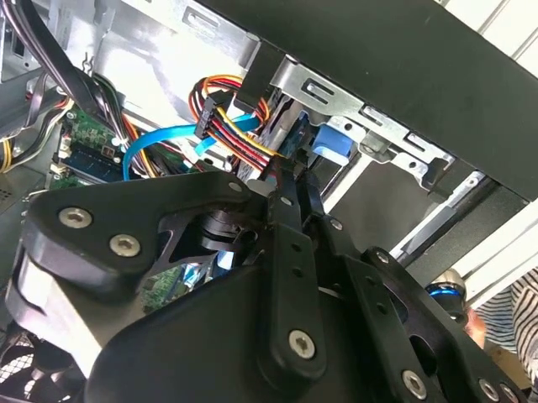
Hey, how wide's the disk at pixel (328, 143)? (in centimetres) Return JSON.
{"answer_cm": 1.7}
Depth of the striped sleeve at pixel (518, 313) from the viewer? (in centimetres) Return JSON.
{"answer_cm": 62.8}
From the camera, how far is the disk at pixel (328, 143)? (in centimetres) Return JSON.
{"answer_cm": 14.5}
